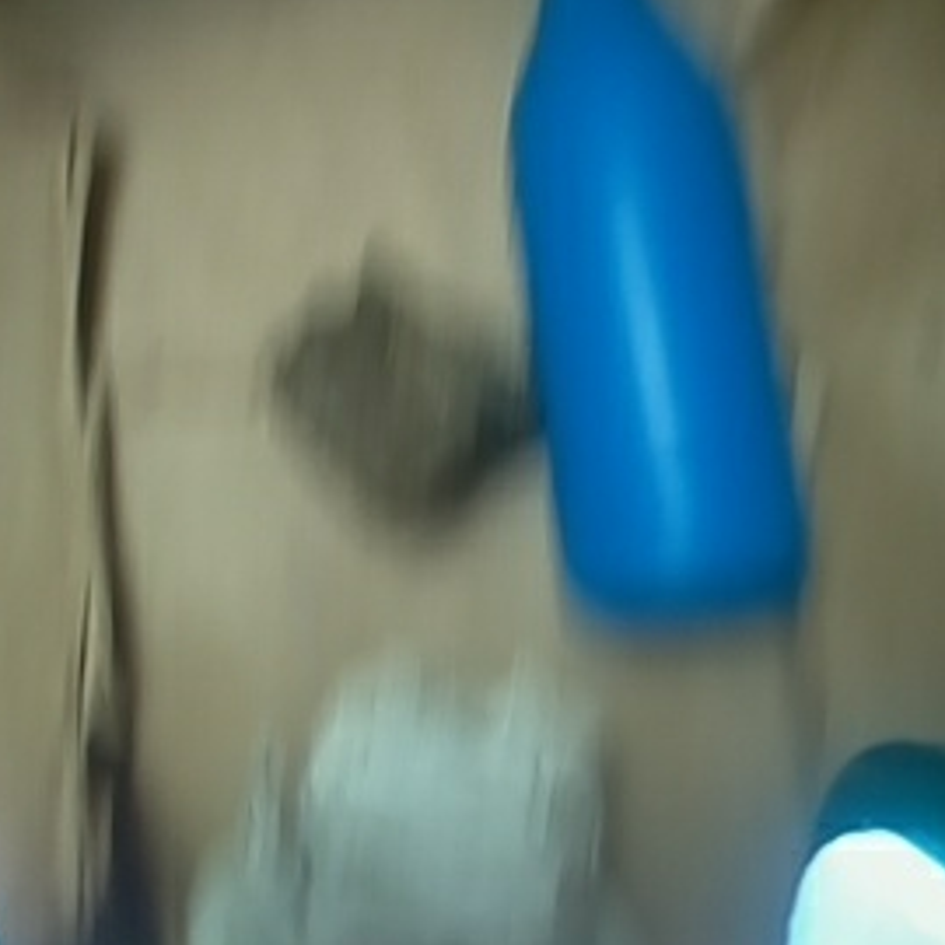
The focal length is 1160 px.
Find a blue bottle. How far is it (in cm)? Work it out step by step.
Location: (645, 288)
Edge pixels: (518, 229), (747, 195)
Size in the image = √((747 − 518)² + (229 − 195)²) = 232 px
True size ≈ 3.0 cm
Depth = focal length × true size / size in the image = 1160 × 3.0 / 232 = 15.0 cm
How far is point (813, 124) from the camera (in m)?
0.169
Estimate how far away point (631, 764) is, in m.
0.172
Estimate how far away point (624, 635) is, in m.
0.173
